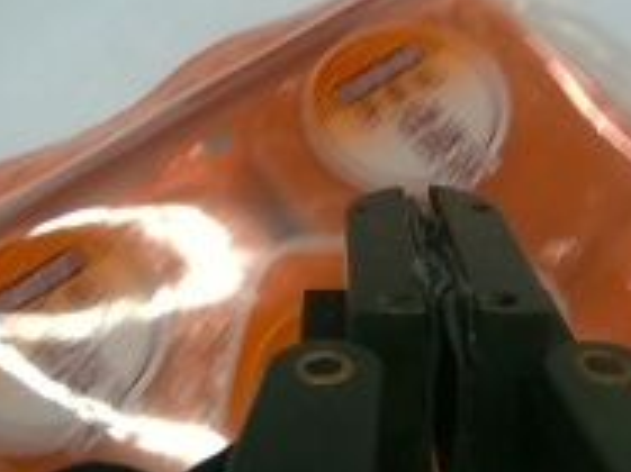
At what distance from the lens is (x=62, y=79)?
0.167 meters

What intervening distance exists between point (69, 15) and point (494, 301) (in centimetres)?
13.9

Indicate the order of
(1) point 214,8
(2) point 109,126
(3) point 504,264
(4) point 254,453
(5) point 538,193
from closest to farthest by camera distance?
(4) point 254,453 < (3) point 504,264 < (5) point 538,193 < (2) point 109,126 < (1) point 214,8

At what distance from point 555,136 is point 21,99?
115 mm

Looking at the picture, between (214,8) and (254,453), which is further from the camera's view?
(214,8)

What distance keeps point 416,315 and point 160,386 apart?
0.148 feet

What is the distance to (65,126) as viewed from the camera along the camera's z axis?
16.1 centimetres

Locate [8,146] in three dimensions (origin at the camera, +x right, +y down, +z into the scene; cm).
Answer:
(-6.5, -1.9, 15.9)

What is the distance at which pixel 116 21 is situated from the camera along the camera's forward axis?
0.572 feet

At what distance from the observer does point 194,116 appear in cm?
15.3

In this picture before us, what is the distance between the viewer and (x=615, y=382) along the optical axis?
0.219 ft

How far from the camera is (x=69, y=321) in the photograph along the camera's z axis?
0.367ft

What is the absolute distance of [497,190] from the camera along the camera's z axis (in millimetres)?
132

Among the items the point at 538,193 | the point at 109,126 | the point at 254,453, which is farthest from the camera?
the point at 109,126

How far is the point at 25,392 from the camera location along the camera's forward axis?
0.105 meters

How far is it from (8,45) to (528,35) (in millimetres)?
120

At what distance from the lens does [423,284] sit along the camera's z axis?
84mm

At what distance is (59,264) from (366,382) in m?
0.067

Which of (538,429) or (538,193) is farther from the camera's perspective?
(538,193)

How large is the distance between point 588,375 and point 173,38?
0.133m

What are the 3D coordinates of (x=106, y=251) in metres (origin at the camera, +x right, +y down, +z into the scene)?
(-0.034, 0.002, 0.121)

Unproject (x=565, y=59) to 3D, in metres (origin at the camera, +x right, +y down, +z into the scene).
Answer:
(0.055, -0.039, 0.158)

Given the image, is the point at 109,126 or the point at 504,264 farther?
the point at 109,126
